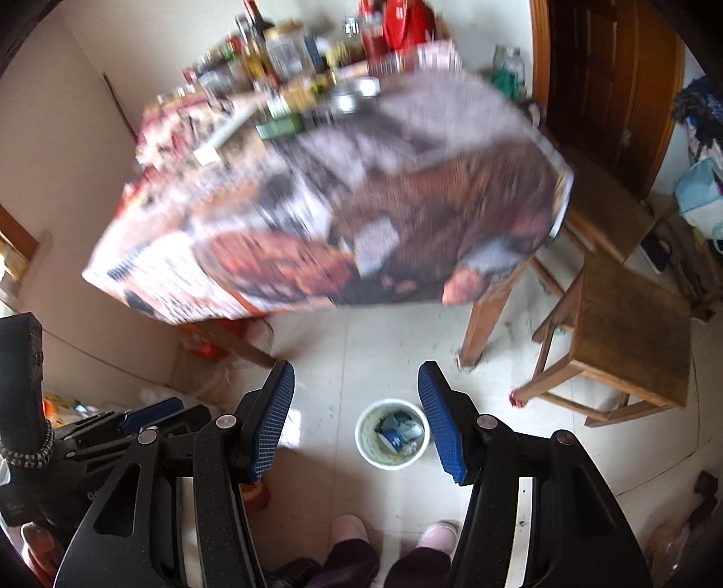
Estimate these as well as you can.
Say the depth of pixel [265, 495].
About 72.0 centimeters.
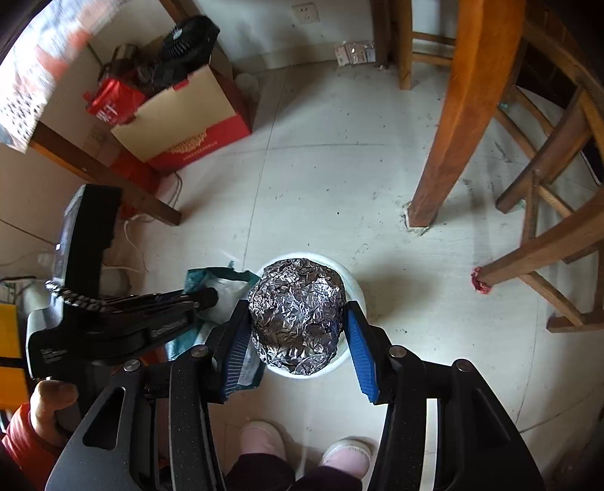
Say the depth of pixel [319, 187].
About 55.4 centimeters.
